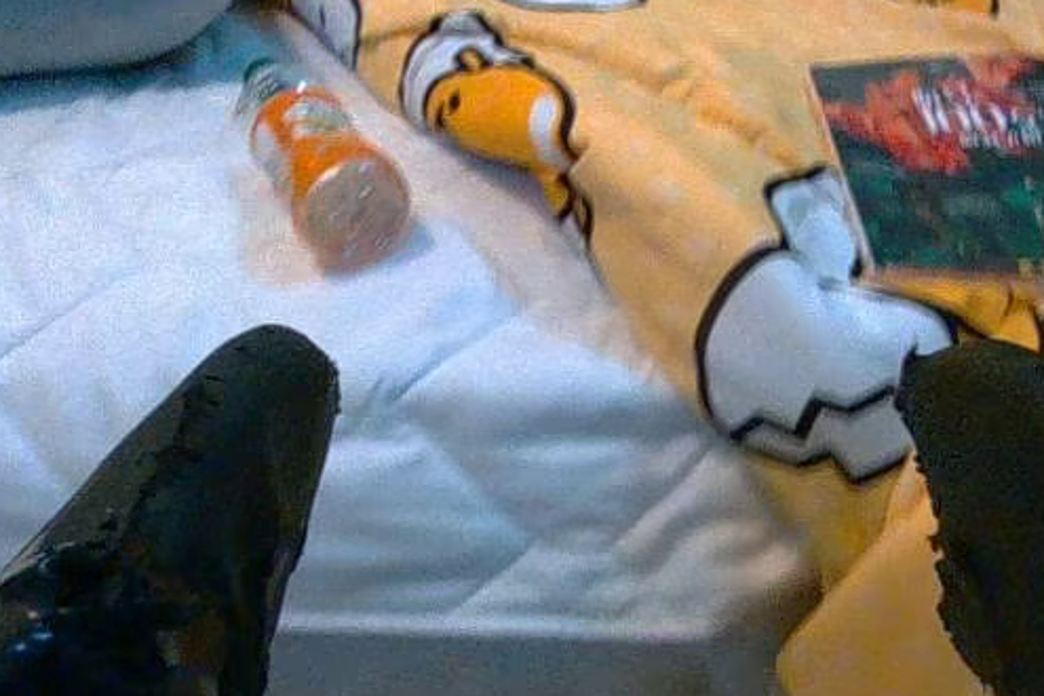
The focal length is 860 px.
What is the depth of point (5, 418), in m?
0.371
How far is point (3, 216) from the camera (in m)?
0.432
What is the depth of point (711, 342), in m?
0.339
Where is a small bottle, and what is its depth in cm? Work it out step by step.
Position in the image: (346, 195)
Edges: (279, 188), (355, 131)
Size in pixels = √((355 − 279)² + (188 − 131)²) = 95 px
Real size ≈ 4.4 cm
Distance from the camera = focal length × real size ÷ size in pixels = 860 × 4.4 ÷ 95 = 39.8 cm
